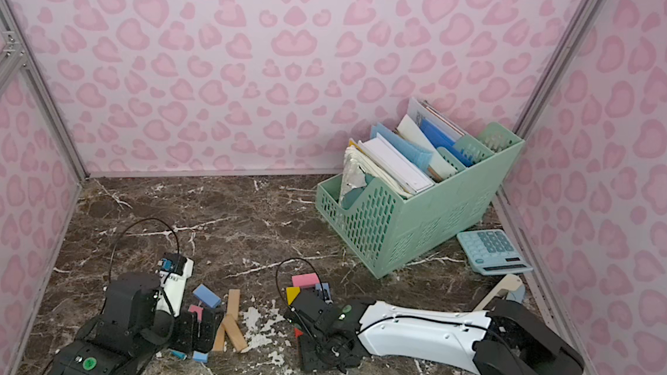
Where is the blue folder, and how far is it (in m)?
(438, 137), 0.995 m
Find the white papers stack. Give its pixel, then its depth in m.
(366, 157), 0.897 m
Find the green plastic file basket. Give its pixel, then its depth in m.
(388, 231), 0.896 m
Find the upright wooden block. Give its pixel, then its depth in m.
(234, 293), 0.986 m
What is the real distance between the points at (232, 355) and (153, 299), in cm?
38.3
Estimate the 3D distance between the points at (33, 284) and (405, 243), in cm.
87.4
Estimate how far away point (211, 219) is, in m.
1.14
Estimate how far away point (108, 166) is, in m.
1.27
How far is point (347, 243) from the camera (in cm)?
108.0
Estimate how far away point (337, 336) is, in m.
0.65
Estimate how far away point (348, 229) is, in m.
1.05
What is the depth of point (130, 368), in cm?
54.2
